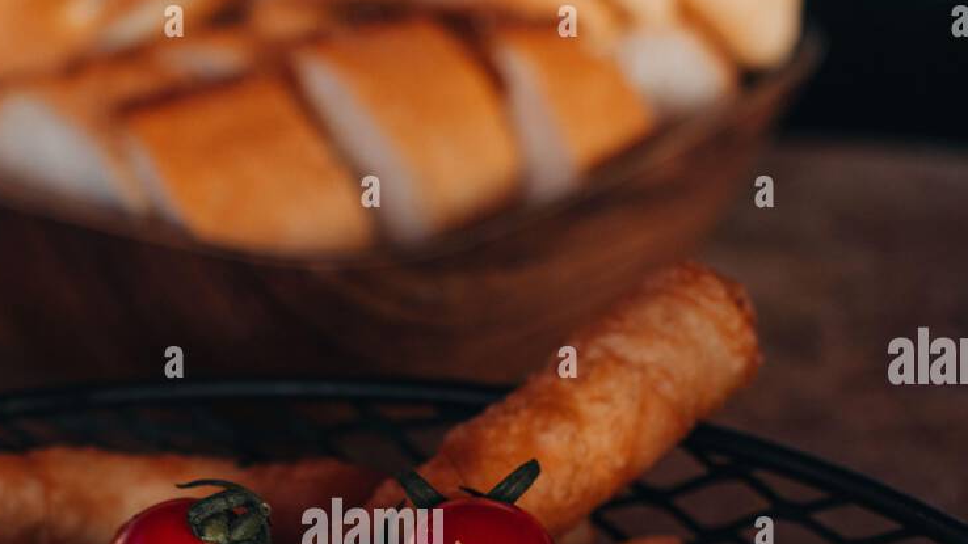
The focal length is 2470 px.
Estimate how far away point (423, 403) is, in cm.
51.7
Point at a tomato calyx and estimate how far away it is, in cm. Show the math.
Pixel: (496, 492)
Endpoints: (405, 490), (537, 480)
Size in pixels = sqrt((537 - 405)^2 + (490 - 480)^2) = 132 px
True size: about 2.4 cm
Depth = focal length * true size / size in pixels = 2470 * 2.4 / 132 = 44.9 cm
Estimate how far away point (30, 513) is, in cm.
49.8
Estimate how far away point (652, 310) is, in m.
0.496
